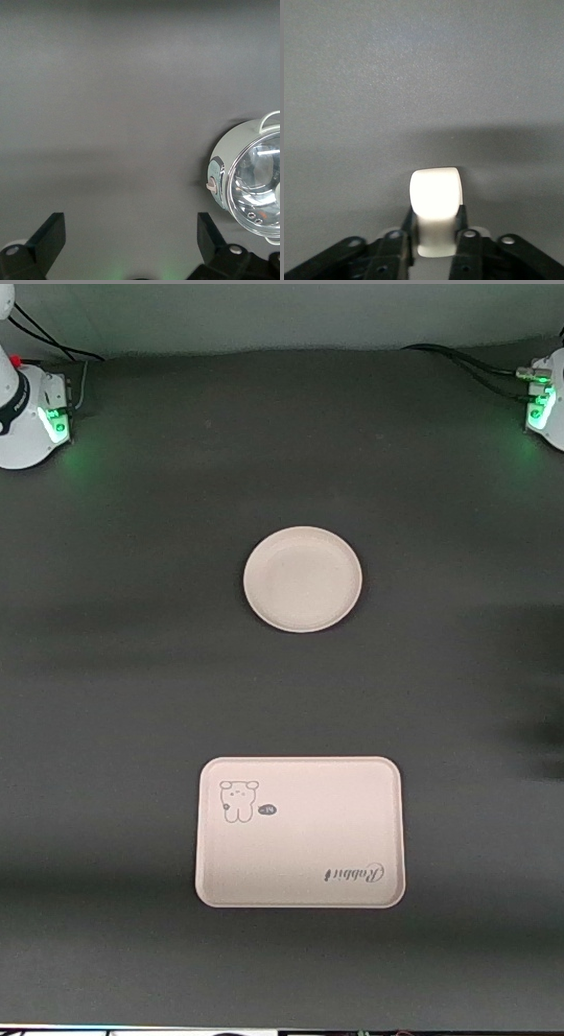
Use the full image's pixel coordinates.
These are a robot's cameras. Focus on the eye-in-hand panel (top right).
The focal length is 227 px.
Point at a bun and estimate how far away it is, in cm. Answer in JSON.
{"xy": [434, 201], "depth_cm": 13.8}
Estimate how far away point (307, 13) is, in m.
0.15
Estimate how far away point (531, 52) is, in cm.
15.8
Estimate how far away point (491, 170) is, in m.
0.17
